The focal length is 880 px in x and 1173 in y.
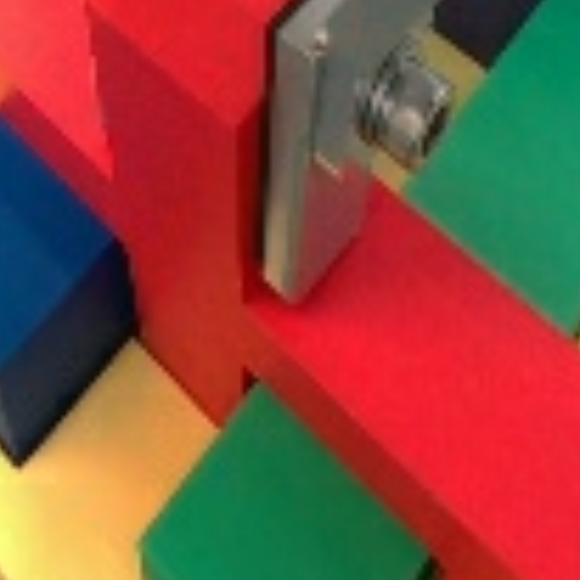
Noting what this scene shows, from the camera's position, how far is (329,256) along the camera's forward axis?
0.455 feet

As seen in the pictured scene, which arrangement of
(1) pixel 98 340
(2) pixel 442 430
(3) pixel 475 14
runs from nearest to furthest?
(2) pixel 442 430 < (1) pixel 98 340 < (3) pixel 475 14

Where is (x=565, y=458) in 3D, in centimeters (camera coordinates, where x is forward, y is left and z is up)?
(13.3, -4.0, -1.9)

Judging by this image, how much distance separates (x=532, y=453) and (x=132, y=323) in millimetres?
88

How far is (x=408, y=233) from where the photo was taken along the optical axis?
5.85 inches

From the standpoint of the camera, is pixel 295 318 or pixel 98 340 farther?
pixel 98 340

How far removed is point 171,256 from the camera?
15.0 cm

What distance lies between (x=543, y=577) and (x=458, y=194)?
0.227ft

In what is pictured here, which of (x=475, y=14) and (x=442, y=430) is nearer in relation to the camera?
(x=442, y=430)

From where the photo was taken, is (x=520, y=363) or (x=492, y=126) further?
(x=492, y=126)

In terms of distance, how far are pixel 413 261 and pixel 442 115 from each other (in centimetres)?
3.5

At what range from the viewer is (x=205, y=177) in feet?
0.418

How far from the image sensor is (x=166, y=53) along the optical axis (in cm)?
12.1

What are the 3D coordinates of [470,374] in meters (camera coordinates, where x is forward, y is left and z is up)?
(0.138, -0.027, -0.010)

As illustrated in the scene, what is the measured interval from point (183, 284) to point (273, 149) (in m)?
0.038

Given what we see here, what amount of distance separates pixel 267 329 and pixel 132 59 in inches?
1.50

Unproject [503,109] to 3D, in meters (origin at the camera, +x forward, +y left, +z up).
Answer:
(0.188, -0.043, 0.027)

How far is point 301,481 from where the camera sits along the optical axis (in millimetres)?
148

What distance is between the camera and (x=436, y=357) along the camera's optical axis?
0.456ft

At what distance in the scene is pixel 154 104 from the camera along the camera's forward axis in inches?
4.97

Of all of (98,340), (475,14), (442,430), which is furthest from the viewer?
(475,14)

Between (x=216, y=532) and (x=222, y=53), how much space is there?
58 millimetres

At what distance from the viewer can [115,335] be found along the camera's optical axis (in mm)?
183
